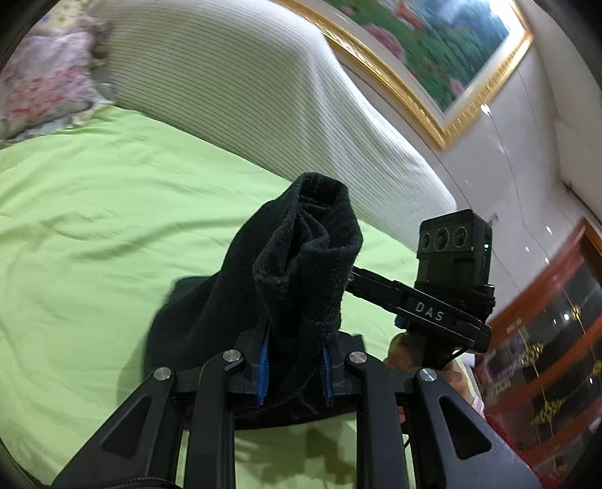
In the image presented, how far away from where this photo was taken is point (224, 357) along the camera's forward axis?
0.077m

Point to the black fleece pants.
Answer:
(301,263)

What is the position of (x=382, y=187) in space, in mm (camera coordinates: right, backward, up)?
(289, -726, 217)

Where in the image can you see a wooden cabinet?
(545, 339)

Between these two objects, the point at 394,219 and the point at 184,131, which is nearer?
the point at 184,131

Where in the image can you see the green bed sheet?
(94, 226)

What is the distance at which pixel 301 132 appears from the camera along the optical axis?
532mm

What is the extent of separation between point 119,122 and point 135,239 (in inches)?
12.56

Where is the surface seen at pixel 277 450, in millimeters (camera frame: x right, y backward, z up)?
(-21, -190, -226)

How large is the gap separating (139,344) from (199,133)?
466mm

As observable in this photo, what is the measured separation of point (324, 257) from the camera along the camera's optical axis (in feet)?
0.244

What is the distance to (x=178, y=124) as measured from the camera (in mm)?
426

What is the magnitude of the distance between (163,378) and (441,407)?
0.303ft

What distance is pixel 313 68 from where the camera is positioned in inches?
16.85

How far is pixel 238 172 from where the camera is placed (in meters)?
0.468

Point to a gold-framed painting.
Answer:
(432, 49)

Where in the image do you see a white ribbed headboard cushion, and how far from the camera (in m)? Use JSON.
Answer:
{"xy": [263, 94], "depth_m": 0.438}

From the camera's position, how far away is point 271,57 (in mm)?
375

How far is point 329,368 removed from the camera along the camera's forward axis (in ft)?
0.250

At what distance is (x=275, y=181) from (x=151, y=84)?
40.2 cm

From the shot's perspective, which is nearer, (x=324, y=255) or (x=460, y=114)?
(x=324, y=255)

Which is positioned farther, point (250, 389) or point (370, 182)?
point (370, 182)
